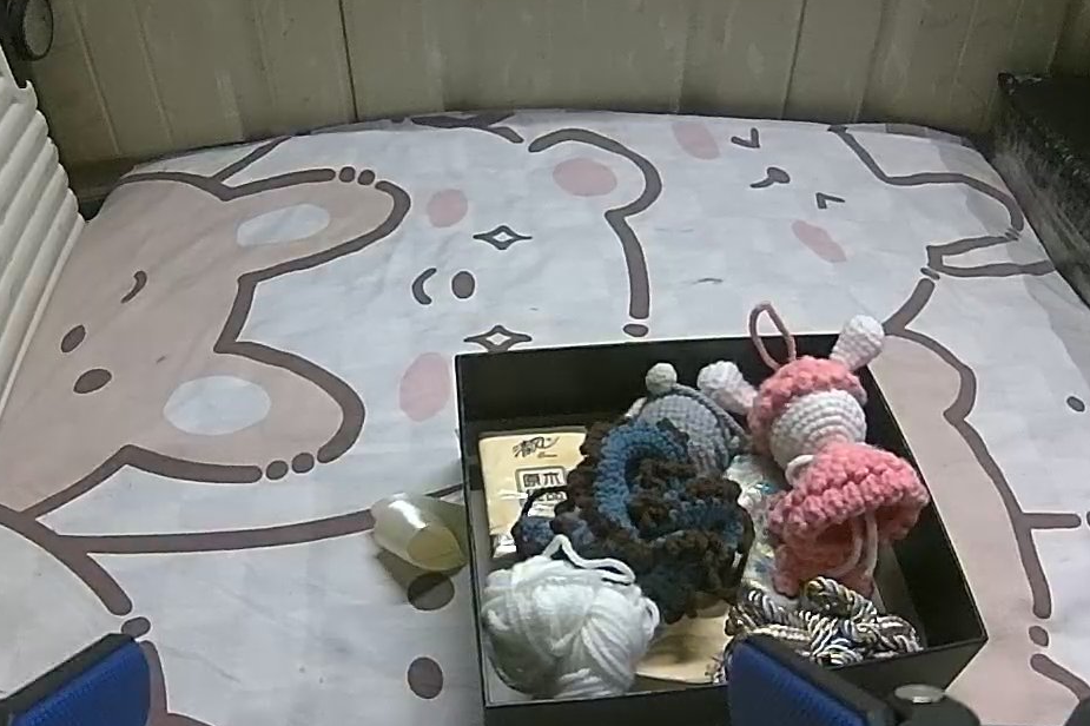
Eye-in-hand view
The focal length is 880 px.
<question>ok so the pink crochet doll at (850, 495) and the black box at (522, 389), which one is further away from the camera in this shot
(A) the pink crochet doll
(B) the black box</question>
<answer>B</answer>
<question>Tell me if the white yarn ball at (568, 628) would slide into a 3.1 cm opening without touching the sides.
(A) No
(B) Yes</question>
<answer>A</answer>
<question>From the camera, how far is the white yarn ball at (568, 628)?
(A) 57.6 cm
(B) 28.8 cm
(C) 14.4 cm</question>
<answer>B</answer>
